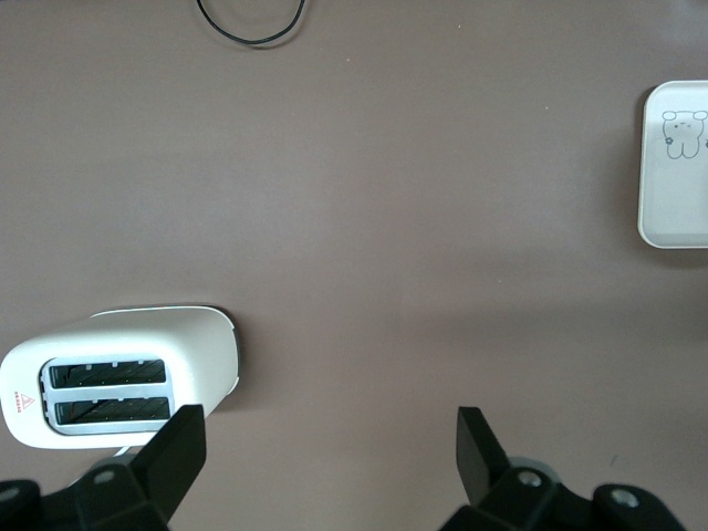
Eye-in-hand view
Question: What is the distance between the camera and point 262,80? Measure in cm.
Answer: Approximately 58.9 cm.

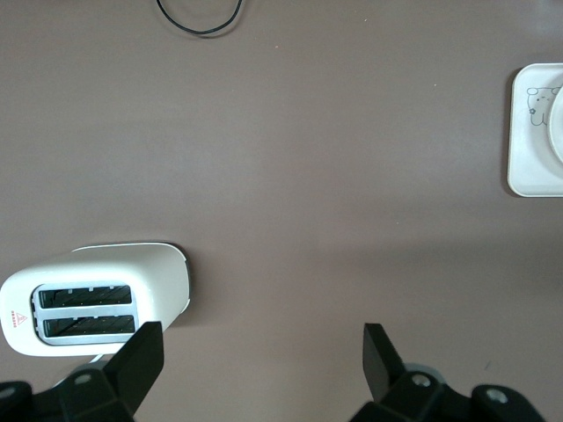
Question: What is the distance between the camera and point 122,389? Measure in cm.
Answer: Approximately 11.5 cm.

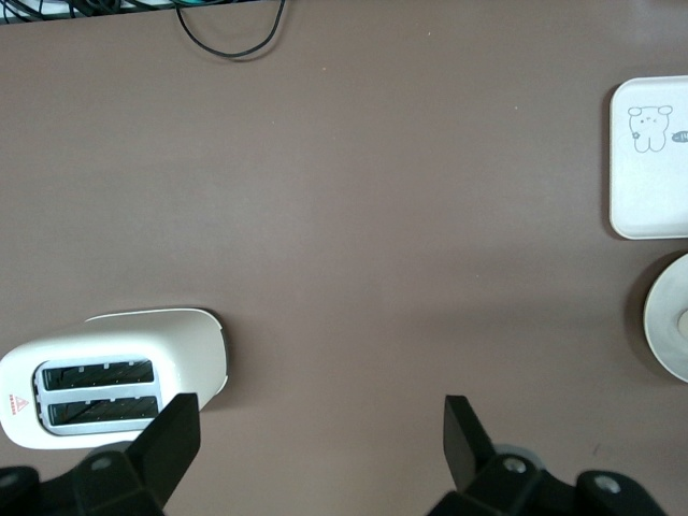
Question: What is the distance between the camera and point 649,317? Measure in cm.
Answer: Approximately 57.3 cm.

